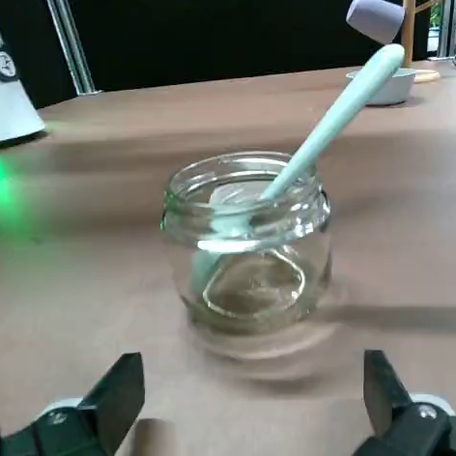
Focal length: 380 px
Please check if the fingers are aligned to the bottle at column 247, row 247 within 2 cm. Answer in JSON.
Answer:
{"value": false}
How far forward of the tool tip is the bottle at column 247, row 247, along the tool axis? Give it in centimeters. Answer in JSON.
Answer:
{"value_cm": 0.8}
